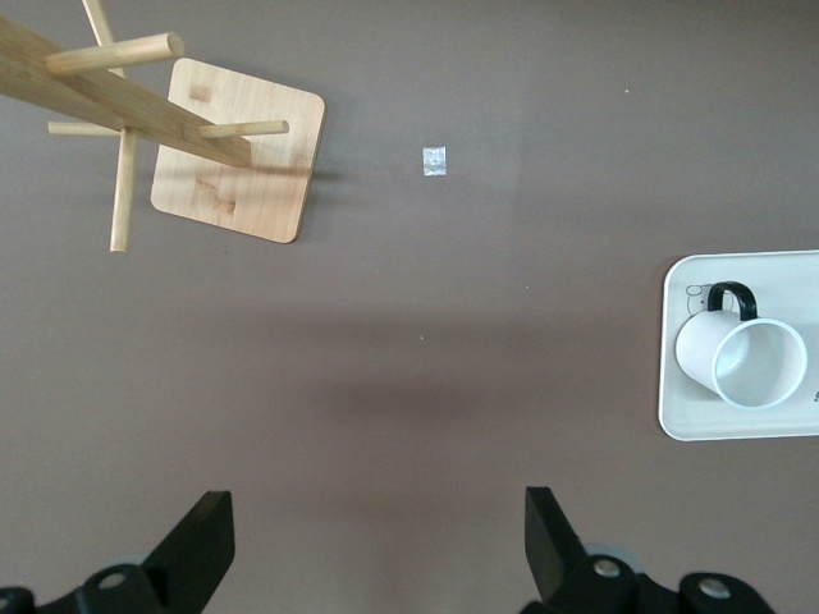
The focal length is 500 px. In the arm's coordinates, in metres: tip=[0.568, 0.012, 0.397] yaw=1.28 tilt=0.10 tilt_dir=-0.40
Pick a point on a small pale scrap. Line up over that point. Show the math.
Small pale scrap: pixel (433, 154)
Going straight down, the gripper lands at: (408, 299)
Offset right in the picture ~ 0.029 m
Offset up in the picture ~ 0.158 m
Picture right, in the arm's axes = (cos(yaw), sin(yaw)) = (cos(1.28), sin(1.28)) = (0.287, 0.958)
Picture up, in the arm's axes = (-sin(yaw), cos(yaw)) = (-0.958, 0.287)
Move = offset right * picture right + offset up * picture up = 0.029 * (0.287, 0.958) + 0.158 * (-0.958, 0.287) = (-0.143, 0.073) m
Target = tip + move = (0.568, 0.012) + (-0.143, 0.073) = (0.425, 0.085) m
Length of the move = sqrt((-0.143)**2 + 0.073**2) = 0.161 m
Already lined up (within 0.02 m)? 0.161 >= 0.02, so no
